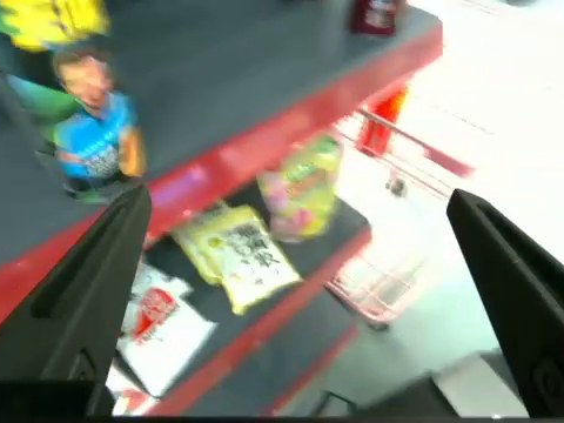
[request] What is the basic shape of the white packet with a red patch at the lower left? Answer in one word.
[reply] Rectangular
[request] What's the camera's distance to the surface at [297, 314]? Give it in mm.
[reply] 1074 millimeters
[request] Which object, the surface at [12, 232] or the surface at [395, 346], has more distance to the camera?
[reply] the surface at [395, 346]
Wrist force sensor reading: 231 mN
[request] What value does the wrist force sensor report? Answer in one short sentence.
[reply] The wrist force sensor reads 231 mN.
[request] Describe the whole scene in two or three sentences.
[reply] The camera looks at dark shelves with red front edges, seen at a tilt and rather blurry, holding several packets and other colourful items. A wire cart or rack stands on a pale floor to the right. Dark gripper fingers reach in from the left and right sides of the view.
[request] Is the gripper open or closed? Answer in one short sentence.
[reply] The gripper is open.
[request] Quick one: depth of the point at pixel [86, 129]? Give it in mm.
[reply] 229 millimeters
